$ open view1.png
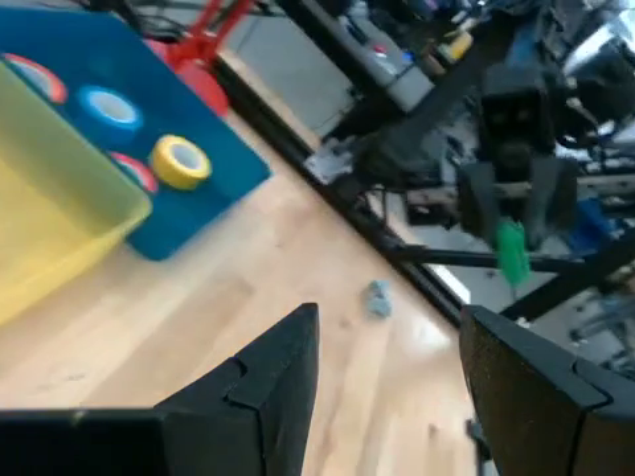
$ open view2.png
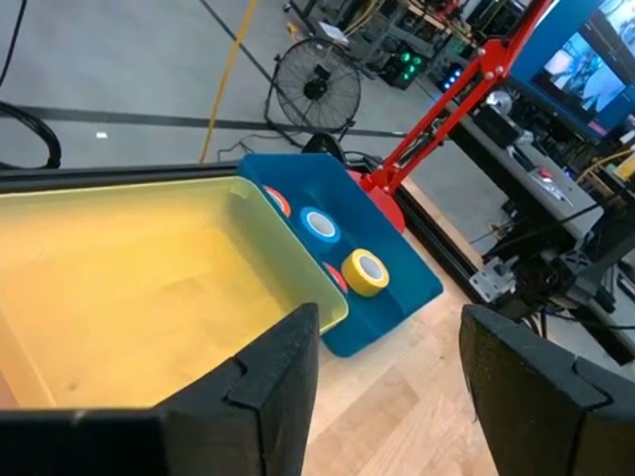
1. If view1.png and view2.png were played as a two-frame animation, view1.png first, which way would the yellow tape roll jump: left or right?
right
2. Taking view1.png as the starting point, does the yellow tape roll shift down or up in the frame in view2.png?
down
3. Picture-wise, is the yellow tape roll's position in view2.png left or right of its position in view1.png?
right
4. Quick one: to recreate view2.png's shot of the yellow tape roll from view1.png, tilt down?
no
